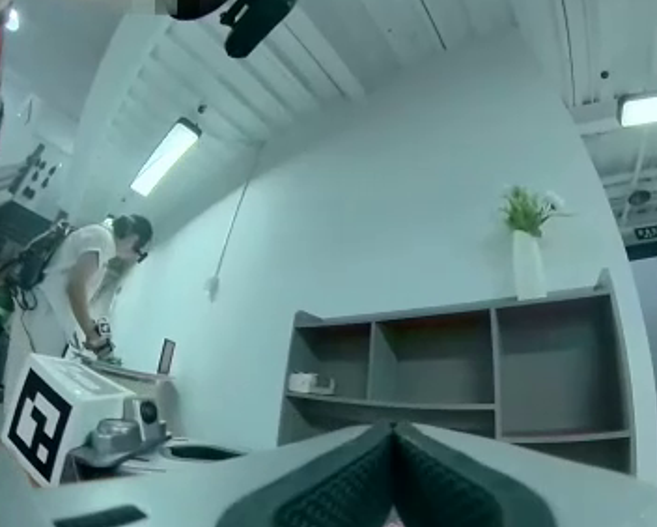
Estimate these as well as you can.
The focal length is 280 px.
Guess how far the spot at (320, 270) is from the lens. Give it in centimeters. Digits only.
117.6

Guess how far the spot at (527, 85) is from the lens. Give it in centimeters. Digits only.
88.7

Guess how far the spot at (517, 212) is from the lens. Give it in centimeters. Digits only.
59.4

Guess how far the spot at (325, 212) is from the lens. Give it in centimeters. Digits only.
132.8

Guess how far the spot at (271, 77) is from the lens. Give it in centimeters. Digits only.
185.1

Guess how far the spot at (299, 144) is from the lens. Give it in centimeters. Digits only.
187.9

